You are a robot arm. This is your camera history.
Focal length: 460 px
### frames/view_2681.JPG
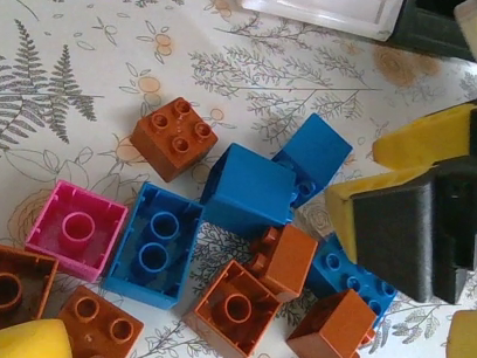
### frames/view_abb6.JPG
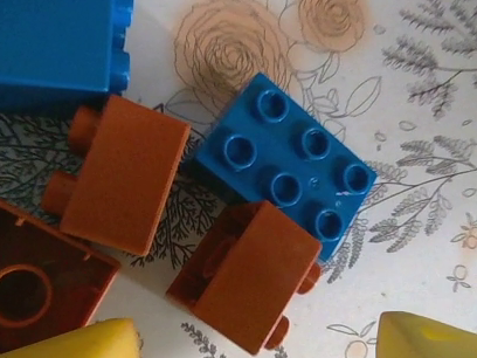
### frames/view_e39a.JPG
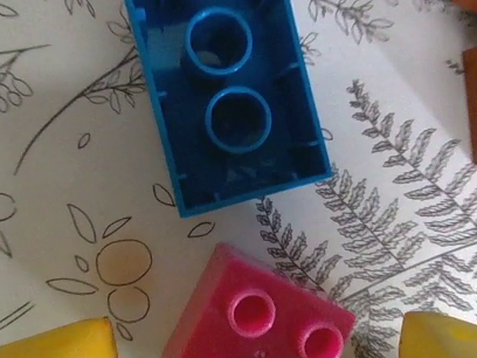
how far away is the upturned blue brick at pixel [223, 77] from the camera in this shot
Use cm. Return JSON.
{"answer_cm": 9.1}
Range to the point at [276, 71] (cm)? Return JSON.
{"answer_cm": 10.1}
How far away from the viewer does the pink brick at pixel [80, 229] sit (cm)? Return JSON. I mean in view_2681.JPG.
{"answer_cm": 19.8}
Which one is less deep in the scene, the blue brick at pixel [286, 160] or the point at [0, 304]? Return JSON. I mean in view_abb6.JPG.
{"answer": "point at [0, 304]"}
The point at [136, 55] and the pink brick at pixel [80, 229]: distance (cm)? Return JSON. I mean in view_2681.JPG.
{"answer_cm": 11.9}
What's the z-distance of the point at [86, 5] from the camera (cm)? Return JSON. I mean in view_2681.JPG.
{"answer_cm": 27.1}
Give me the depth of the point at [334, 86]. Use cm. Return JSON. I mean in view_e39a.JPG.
{"answer_cm": 11.6}
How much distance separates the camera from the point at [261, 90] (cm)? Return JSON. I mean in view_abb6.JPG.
{"answer_cm": 12.5}
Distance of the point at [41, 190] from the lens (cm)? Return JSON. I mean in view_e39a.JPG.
{"answer_cm": 10.5}
